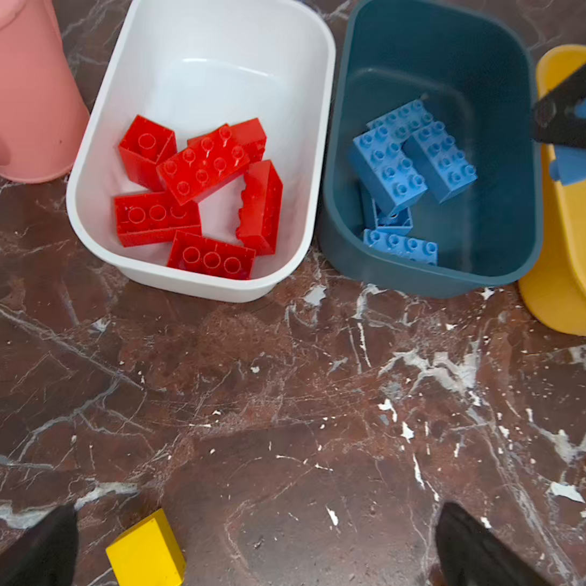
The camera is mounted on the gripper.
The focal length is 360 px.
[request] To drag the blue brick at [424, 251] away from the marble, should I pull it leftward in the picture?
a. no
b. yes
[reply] a.
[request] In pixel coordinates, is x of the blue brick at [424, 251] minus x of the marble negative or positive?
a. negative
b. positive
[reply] b.
